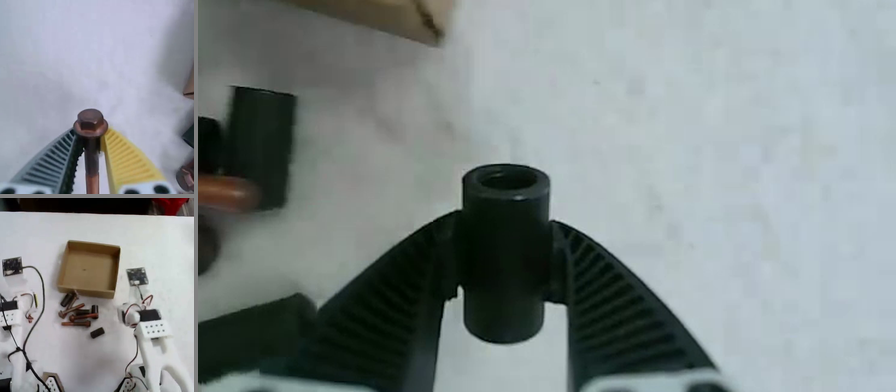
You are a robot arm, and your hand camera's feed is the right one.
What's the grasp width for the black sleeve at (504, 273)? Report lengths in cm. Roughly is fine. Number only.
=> 2
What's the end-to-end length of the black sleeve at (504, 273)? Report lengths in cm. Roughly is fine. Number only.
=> 4
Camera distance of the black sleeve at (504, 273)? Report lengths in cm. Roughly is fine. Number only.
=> 11
